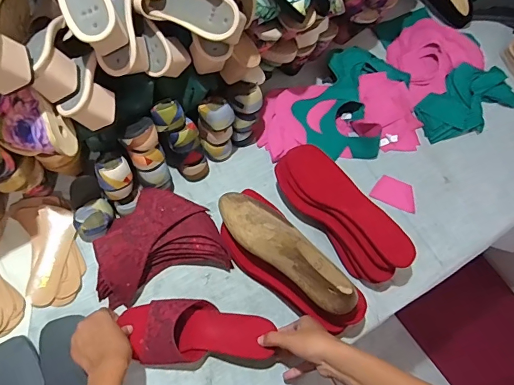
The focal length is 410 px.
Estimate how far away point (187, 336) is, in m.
0.55
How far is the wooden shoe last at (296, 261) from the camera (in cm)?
58.0
